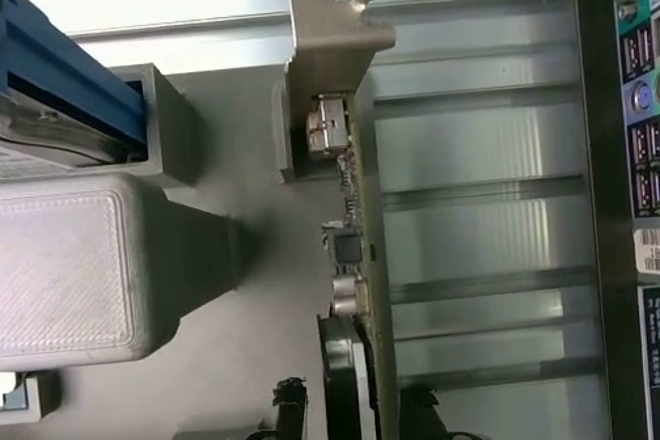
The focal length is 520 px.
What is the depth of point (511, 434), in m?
0.223
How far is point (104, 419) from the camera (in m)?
0.216
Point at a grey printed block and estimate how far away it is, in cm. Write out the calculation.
Pixel: (53, 269)
Endpoints: (98, 174), (117, 361)
Size in the image = √((117 − 98)² + (361 − 174)²) = 188 px
Physical size ≈ 2.8 cm
Distance = focal length × physical size ÷ size in the image = 520 × 2.8 ÷ 188 = 7.7 cm
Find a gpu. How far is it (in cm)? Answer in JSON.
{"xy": [360, 321], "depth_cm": 14.8}
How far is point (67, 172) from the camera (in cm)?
18.1
